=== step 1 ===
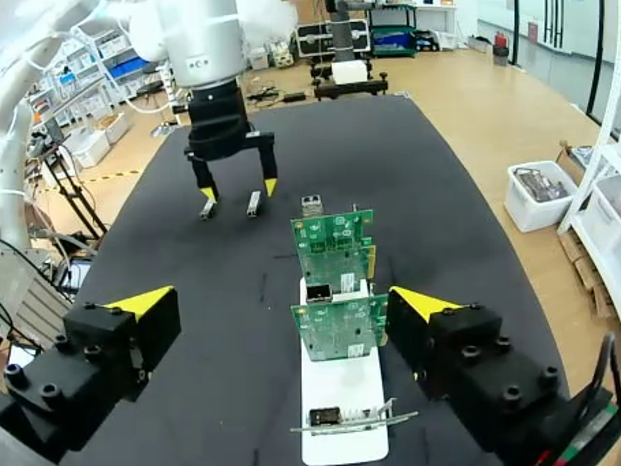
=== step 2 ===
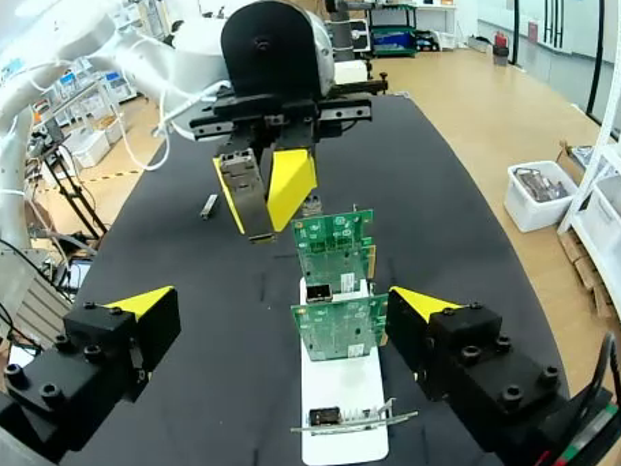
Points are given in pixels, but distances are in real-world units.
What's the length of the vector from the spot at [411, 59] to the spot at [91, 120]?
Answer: 4.42 m
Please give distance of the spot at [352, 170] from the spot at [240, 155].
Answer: 0.40 m
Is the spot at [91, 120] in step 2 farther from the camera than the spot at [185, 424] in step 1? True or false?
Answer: true
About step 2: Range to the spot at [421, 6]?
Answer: 2.68 m
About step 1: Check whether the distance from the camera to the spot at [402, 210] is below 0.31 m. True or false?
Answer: false
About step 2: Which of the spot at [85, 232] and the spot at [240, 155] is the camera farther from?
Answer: the spot at [85, 232]
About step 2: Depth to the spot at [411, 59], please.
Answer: 2.96 m
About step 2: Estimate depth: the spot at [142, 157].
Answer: 2.23 m
